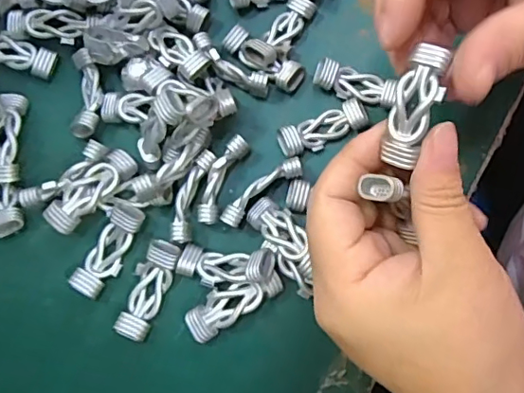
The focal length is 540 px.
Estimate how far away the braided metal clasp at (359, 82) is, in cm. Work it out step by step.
Endpoints: (314, 73), (394, 100)
True size ≈ 4.3 cm
Size in pixels = √((394 - 314)² + (100 - 73)²) = 84 px
Depth = focal length × true size / size in pixels = 540 × 4.3 / 84 = 27.6 cm
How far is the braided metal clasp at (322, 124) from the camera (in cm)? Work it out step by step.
Endpoints: (280, 148), (366, 112)
True size ≈ 4.7 cm
Size in pixels = √((366 - 280)² + (148 - 112)²) = 93 px
Depth = focal length × true size / size in pixels = 540 × 4.7 / 93 = 27.3 cm
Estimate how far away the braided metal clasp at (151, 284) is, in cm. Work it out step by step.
Endpoints: (167, 241), (129, 339)
True size ≈ 4.9 cm
Size in pixels = √((167 - 129)² + (339 - 241)²) = 105 px
Depth = focal length × true size / size in pixels = 540 × 4.9 / 105 = 25.2 cm
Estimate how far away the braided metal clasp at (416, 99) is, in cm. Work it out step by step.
Endpoints: (438, 45), (389, 165)
True size ≈ 4.7 cm
Size in pixels = √((438 - 389)² + (165 - 45)²) = 130 px
Depth = focal length × true size / size in pixels = 540 × 4.7 / 130 = 19.5 cm
